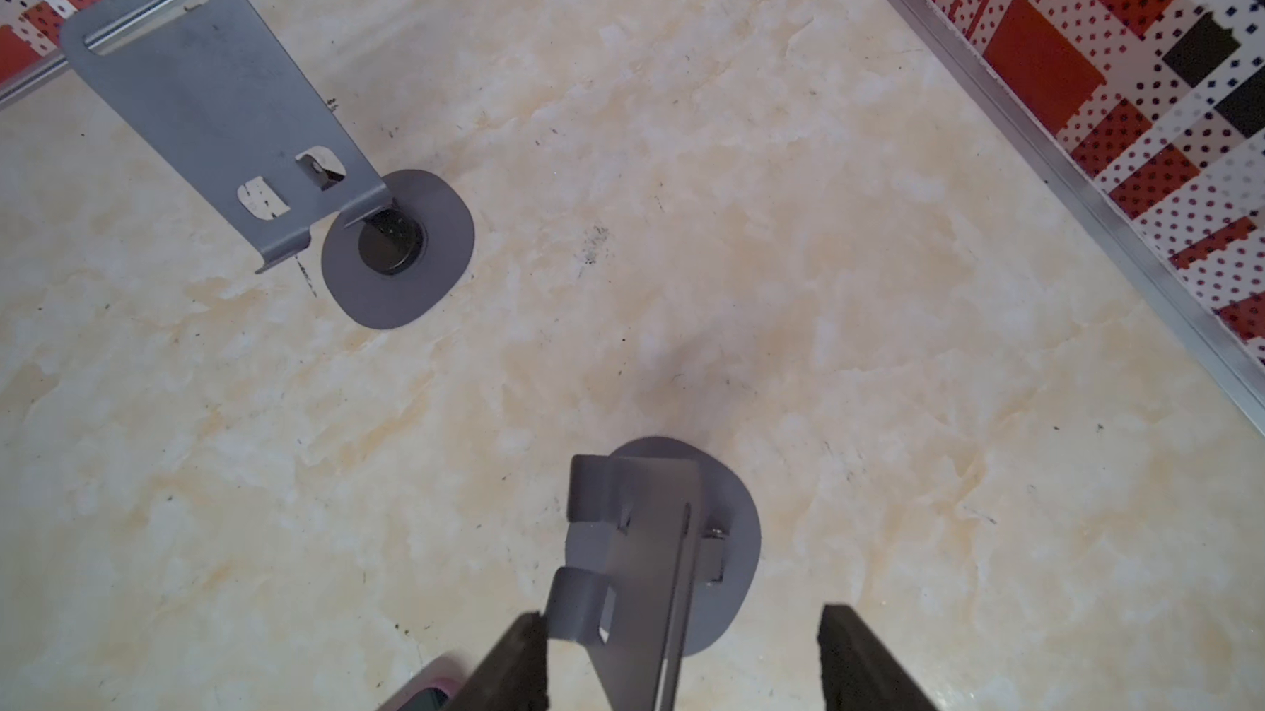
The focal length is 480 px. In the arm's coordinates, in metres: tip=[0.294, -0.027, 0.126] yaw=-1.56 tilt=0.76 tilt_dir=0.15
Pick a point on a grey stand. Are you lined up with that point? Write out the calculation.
Grey stand: at (191, 68)
Where the gripper would land if lowered straight down: (683, 652)
Gap right in the image: about -0.175 m
Gap up in the image: about 0.164 m
Image right, in the arm's axes = (cos(yaw), sin(yaw)) = (cos(-1.56), sin(-1.56)) = (0.011, -1.000)
Image up, in the arm's axes = (-sin(yaw), cos(yaw)) = (1.000, 0.011)
Move = gap right * image right + gap up * image up = -0.175 * (0.011, -1.000) + 0.164 * (1.000, 0.011) = (0.162, 0.177) m
Goal = tip + move = (0.294, -0.027) + (0.162, 0.177) = (0.456, 0.150) m
Distance to move = sqrt(0.162^2 + 0.177^2) = 0.240 m
Lined up (within 0.02 m)? 0.240 >= 0.02, so no
